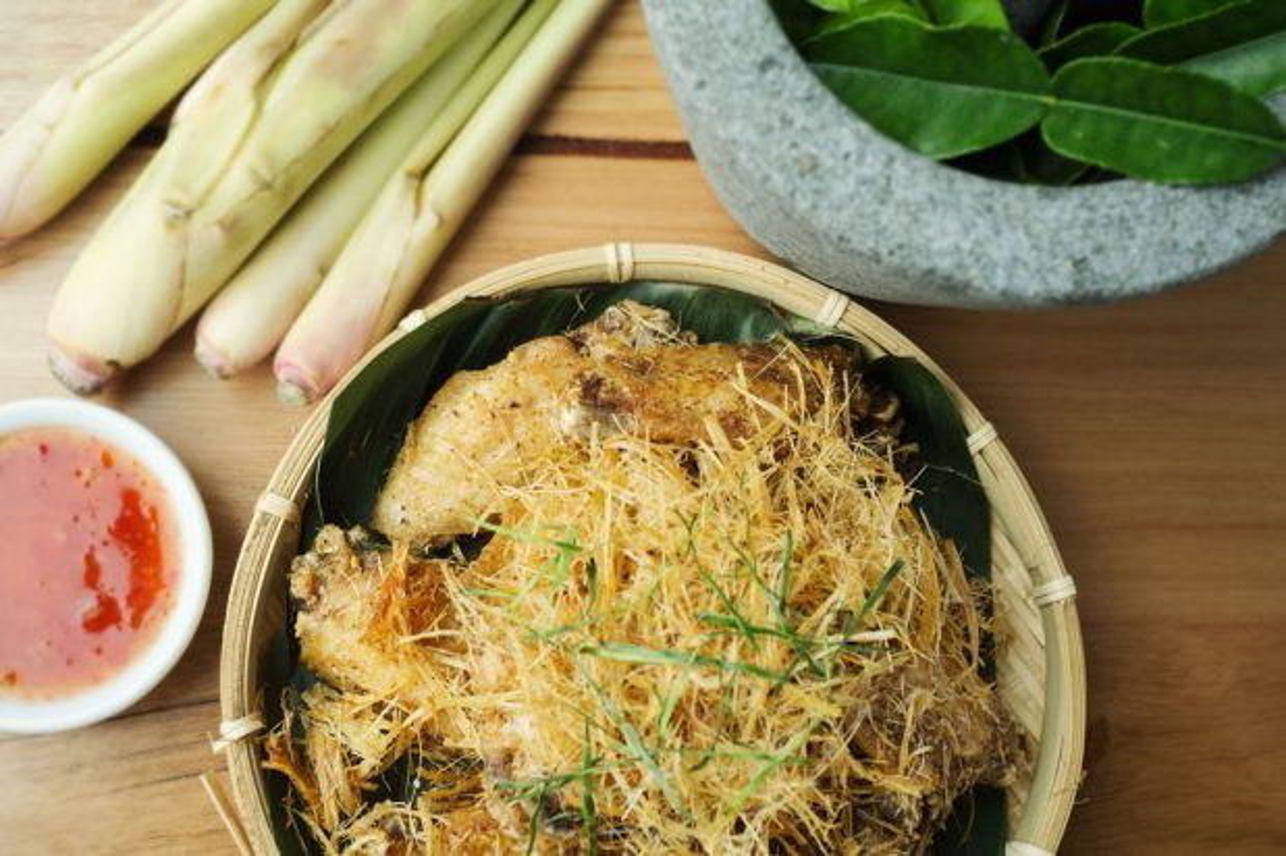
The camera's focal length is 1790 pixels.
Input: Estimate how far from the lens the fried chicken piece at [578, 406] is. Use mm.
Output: 403 millimeters
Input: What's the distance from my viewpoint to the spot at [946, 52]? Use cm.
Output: 35.4 centimeters
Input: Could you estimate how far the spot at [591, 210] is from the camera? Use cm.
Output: 46.3 centimeters
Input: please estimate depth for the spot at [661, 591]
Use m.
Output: 0.393 meters
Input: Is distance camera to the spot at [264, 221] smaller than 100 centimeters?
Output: yes
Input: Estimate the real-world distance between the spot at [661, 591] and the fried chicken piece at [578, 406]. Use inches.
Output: 1.8 inches
